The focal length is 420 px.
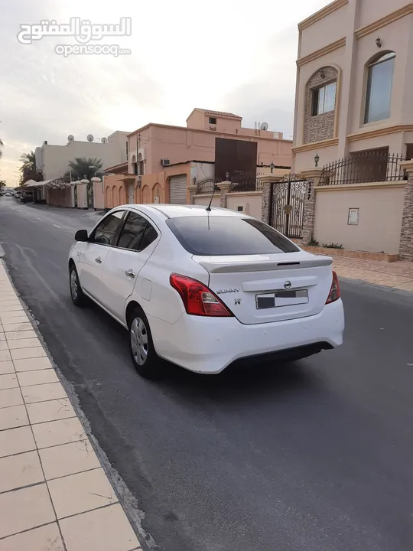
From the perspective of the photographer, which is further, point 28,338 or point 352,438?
point 28,338

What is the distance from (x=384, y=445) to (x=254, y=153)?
27.0 m

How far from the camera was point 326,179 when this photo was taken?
15648 millimetres

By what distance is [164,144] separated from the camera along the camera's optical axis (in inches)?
1312

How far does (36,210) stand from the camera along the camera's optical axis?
4141 centimetres

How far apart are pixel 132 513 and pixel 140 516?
0.04 metres

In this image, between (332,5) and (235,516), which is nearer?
(235,516)

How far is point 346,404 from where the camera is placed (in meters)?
3.64

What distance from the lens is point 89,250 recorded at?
18.9 feet

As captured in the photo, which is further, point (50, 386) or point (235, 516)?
point (50, 386)

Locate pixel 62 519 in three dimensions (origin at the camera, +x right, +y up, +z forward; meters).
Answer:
(-0.76, -1.28, 2.22)

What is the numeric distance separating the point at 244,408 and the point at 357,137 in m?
17.5

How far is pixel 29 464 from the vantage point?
266 centimetres

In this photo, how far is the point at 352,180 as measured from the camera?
14984mm

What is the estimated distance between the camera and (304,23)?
66.8ft

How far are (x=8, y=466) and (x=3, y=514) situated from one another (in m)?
0.44

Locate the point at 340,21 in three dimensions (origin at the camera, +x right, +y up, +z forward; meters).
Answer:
(5.92, 11.22, 18.62)

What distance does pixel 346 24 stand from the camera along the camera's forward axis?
717 inches

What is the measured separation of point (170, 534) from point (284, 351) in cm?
179

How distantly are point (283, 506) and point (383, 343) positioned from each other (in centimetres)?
346

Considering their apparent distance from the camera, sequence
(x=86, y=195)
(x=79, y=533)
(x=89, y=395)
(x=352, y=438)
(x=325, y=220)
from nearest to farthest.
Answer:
(x=79, y=533) < (x=352, y=438) < (x=89, y=395) < (x=325, y=220) < (x=86, y=195)

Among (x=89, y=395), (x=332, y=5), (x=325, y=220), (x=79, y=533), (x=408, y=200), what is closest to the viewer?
(x=79, y=533)

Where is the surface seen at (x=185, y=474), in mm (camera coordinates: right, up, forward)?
(-133, -1257, 2664)
